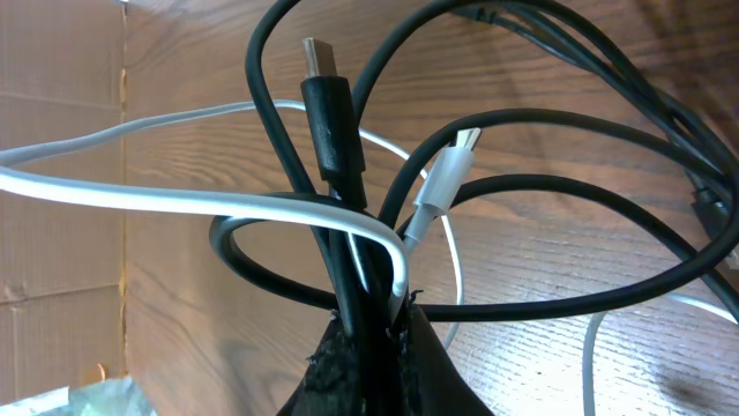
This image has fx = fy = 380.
point (350,58)-to-point (113,64) depth gap	46.3 cm
measured depth of point (438,287)	25.2 cm
farther from viewpoint point (554,286) vs point (298,28)	point (298,28)
sensor-to-point (171,340) distance	62.6 cm
camera-to-point (166,16) distance	59.8 cm
distance from point (350,58) to point (438,287)	19.2 cm
